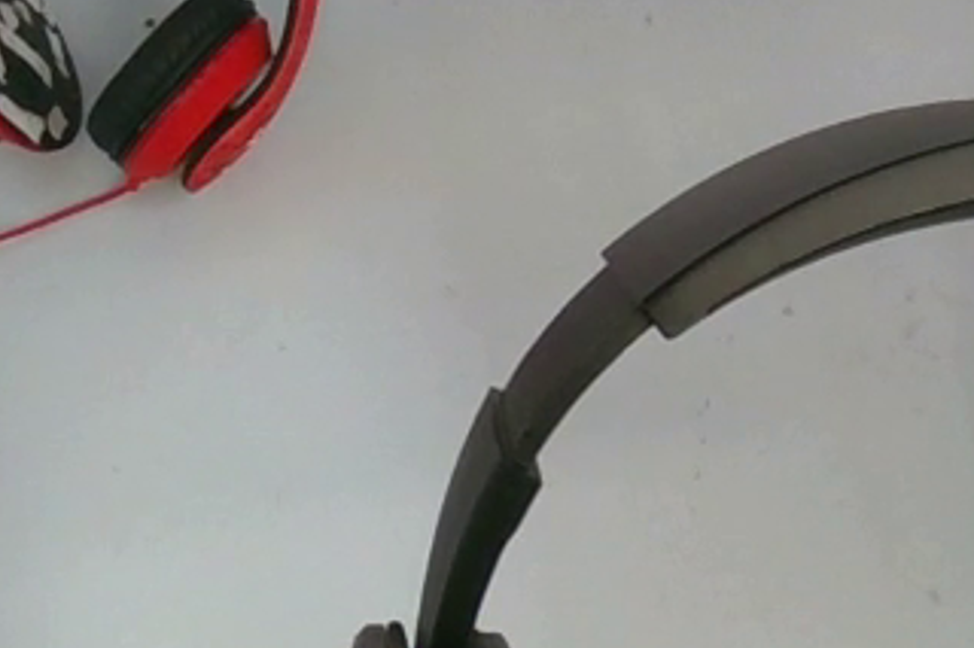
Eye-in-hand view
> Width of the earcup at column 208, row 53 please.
About 4.0 centimetres, judging by the image.
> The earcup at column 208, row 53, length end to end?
Best guess, 8.2 centimetres.
